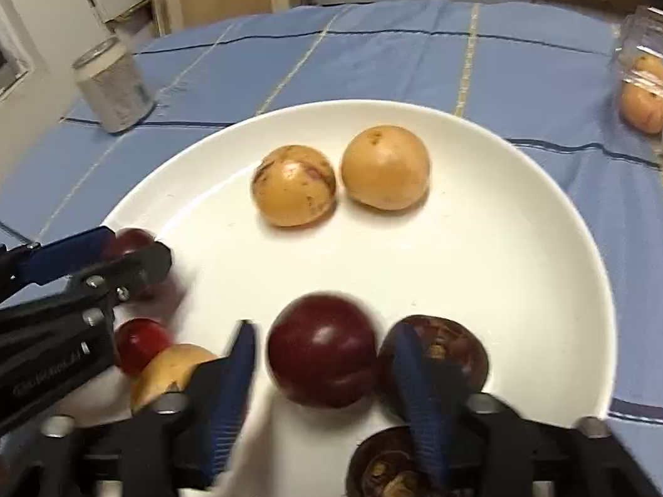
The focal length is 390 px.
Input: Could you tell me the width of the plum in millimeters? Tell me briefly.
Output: The plum: about 34 mm.
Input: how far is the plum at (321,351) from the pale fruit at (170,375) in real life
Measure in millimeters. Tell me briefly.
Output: 65 mm or so.
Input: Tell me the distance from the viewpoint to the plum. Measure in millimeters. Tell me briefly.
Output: Roughly 108 mm.
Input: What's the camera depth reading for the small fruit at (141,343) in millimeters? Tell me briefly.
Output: Close to 150 mm.
